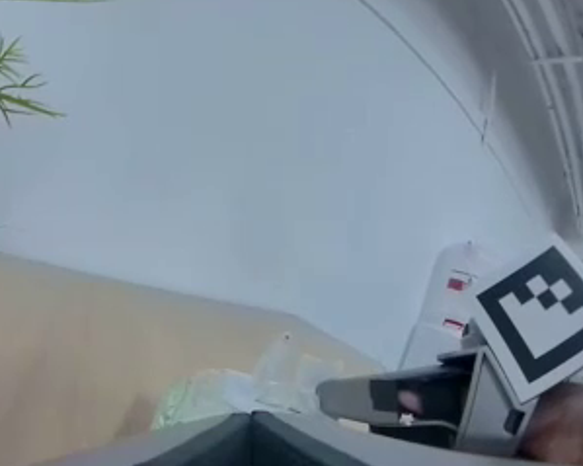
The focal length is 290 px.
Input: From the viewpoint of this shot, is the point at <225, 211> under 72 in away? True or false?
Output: True.
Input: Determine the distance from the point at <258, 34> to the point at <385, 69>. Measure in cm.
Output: 61.5 cm.
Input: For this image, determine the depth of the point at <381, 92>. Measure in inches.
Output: 47.9 in.
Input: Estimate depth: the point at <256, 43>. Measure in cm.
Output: 88.8 cm.
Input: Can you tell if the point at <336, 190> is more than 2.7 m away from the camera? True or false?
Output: False.
